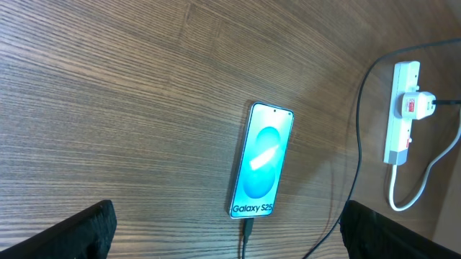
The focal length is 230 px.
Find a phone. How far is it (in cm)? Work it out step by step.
Position in the image: (269, 124)
Edges: (248, 217), (273, 106)
Apparent size = √((273 - 248)² + (217 - 106)²) = 114 px
Physical size ≈ 14.4 cm
Depth = focal length × physical size / apparent size = 230 × 14.4 / 114 = 29.1 cm
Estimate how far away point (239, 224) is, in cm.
30.3
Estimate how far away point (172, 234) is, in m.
0.255
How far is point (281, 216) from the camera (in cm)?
34.3
